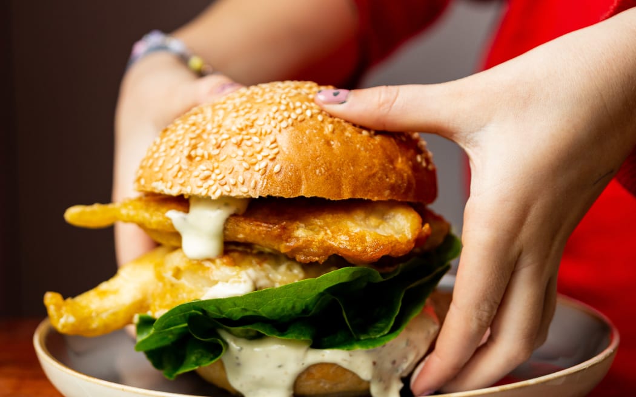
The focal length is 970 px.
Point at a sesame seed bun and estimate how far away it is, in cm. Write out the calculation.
Pixel: (282, 152)
Endpoints: (152, 144), (432, 165)
Size in the image = sqrt((432 - 152)^2 + (165 - 144)^2) = 281 px
Physical size: about 10.2 cm
Distance = focal length * physical size / size in the image = 970 * 10.2 / 281 = 35.2 cm
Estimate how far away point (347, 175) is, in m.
0.345
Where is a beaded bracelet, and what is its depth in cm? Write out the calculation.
Pixel: (169, 47)
Endpoints: (135, 42), (213, 68)
Size in the image = sqrt((213 - 135)^2 + (68 - 42)^2) = 82 px
Physical size: about 4.5 cm
Distance = focal length * physical size / size in the image = 970 * 4.5 / 82 = 53.2 cm
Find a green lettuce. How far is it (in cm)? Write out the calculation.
Pixel: (297, 314)
Endpoints: (135, 347), (458, 253)
Size in the image = sqrt((458 - 135)^2 + (347 - 253)^2) = 336 px
Physical size: about 12.3 cm
Distance = focal length * physical size / size in the image = 970 * 12.3 / 336 = 35.5 cm
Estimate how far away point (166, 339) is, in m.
0.359
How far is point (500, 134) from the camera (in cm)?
31.8
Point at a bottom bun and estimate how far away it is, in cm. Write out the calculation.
Pixel: (303, 382)
Endpoints: (196, 372), (368, 385)
Size in the image = sqrt((368 - 196)^2 + (385 - 372)^2) = 172 px
Physical size: about 6.3 cm
Distance = focal length * physical size / size in the image = 970 * 6.3 / 172 = 35.5 cm
